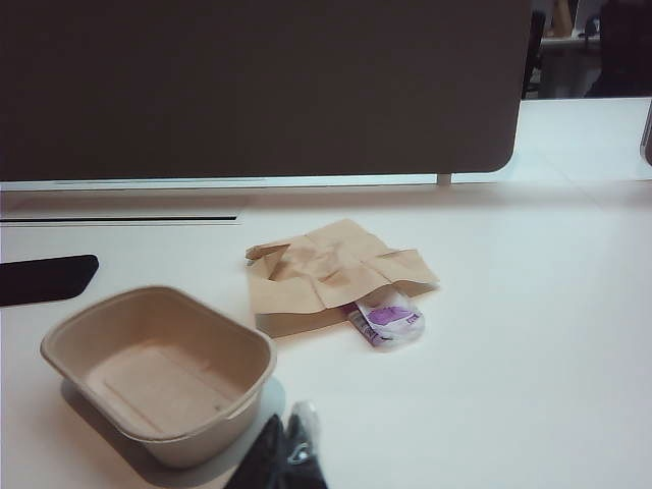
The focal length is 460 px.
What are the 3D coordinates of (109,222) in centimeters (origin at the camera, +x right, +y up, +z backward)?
(-32.6, 3.0, -68.2)

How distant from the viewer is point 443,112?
0.70 metres

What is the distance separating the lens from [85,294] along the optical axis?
1.657ft

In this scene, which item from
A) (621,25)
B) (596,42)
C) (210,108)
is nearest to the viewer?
(210,108)

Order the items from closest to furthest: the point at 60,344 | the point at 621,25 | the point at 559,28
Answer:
the point at 60,344, the point at 621,25, the point at 559,28

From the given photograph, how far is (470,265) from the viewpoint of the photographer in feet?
1.74

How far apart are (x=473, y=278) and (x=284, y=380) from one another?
0.789 ft

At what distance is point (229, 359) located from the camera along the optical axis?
372mm

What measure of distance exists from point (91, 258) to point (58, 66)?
0.34 metres

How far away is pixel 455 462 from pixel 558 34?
4182 mm

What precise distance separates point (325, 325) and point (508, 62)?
473 millimetres

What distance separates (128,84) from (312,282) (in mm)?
469

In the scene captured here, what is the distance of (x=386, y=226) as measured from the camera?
0.63 metres

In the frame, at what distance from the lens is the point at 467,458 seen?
0.30m

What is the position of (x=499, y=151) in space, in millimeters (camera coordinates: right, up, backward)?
(262, 143, -725)

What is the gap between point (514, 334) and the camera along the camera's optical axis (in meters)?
0.41

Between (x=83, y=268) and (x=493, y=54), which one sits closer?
(x=83, y=268)

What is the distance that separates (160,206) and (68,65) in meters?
0.24

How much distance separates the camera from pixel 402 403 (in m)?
0.35

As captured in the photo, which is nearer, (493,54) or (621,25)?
(493,54)

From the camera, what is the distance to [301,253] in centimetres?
52.1

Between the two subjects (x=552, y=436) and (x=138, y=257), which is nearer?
(x=552, y=436)

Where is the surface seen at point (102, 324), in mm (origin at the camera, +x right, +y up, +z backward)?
(-196, -70, -398)
